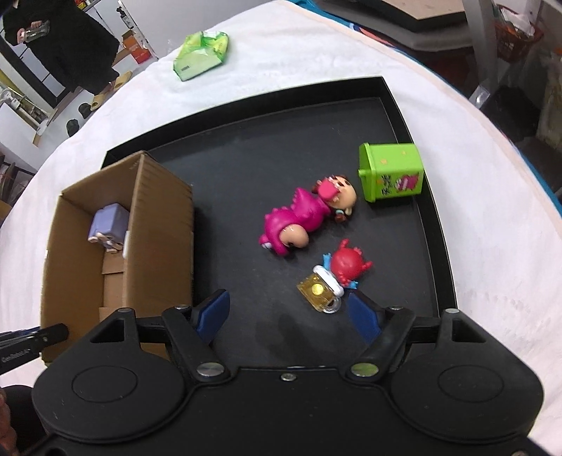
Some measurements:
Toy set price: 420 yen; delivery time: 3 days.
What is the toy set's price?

The toy set's price is 420 yen.

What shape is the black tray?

The black tray is rectangular.

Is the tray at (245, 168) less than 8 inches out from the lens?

No

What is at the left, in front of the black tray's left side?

It is an open cardboard box with a small toy inside.

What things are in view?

Small toys, a cardboard box, a black tray, a green package and a gripper.

